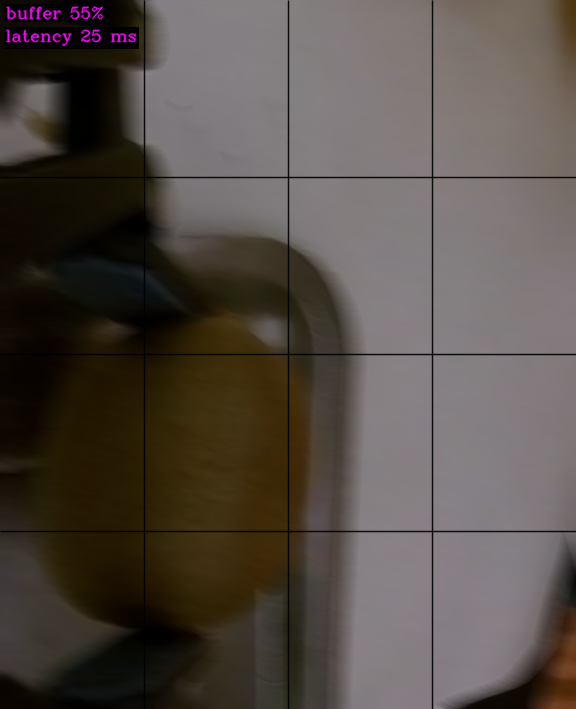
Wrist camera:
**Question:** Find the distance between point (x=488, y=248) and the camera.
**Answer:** Approx. 29 cm

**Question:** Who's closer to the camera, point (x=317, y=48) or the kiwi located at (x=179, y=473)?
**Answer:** The kiwi located at (x=179, y=473)

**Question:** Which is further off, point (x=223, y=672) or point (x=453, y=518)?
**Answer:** Point (x=453, y=518)

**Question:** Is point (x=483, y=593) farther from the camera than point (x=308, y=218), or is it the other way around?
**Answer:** Point (x=483, y=593)

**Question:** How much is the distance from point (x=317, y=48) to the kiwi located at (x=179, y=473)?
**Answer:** Approx. 14 cm

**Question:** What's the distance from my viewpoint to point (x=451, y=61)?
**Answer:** Approx. 25 cm

